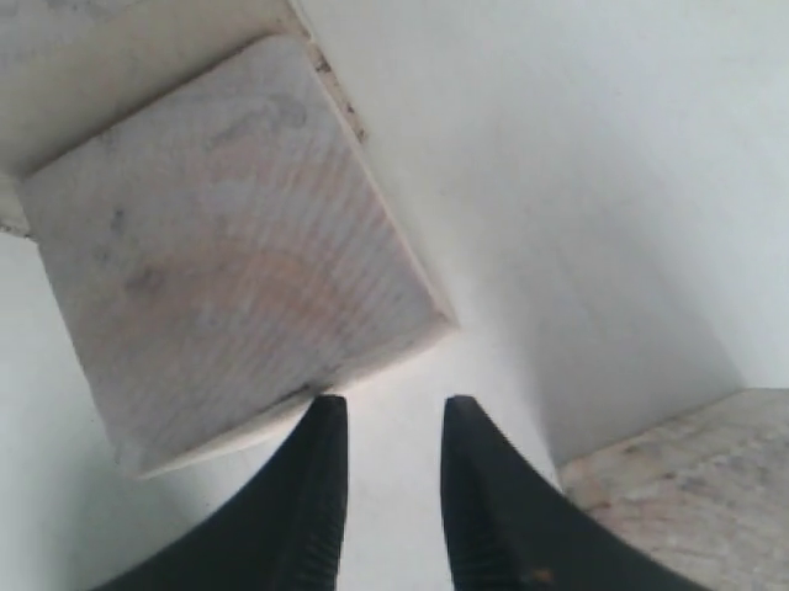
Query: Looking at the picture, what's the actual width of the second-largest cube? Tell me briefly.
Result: Close to 0.060m.
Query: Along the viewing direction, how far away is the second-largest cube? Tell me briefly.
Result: 0.103m.
